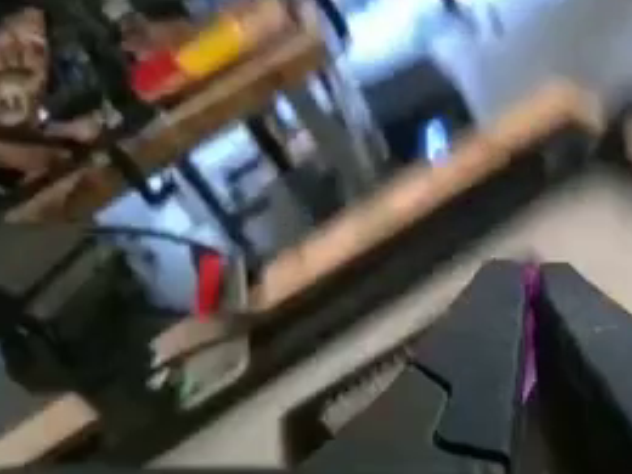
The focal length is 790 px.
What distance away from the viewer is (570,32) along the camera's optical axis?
308.9cm

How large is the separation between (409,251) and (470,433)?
1.716 feet

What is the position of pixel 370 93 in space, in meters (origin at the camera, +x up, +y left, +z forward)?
(0.394, -0.155, 2.164)

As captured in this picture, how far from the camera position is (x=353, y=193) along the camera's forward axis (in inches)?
69.64

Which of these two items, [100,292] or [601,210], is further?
[100,292]

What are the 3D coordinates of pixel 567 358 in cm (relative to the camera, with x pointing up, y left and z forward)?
(-1.3, -2.7, 8.1)

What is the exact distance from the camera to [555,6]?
348.0 centimetres

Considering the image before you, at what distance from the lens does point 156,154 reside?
1.58 m

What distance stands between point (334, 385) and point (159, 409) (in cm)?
19.8

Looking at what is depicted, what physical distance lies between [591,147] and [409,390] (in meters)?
0.49

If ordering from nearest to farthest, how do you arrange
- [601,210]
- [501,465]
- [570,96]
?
[501,465]
[601,210]
[570,96]

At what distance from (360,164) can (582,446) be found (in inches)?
65.42

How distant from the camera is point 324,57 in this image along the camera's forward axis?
1531mm

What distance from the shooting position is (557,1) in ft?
11.44

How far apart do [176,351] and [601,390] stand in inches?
21.96

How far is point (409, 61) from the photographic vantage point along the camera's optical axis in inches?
86.95

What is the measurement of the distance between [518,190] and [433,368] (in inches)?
19.37

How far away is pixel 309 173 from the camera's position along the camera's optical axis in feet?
9.21

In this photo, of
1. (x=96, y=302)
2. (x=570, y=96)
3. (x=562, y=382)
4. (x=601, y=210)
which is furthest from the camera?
(x=570, y=96)

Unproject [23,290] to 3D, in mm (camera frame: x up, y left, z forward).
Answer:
(-31, 172, 523)

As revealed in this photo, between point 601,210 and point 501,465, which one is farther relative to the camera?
point 601,210

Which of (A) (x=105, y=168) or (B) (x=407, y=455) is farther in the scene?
(A) (x=105, y=168)

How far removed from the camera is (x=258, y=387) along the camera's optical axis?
1.892 ft
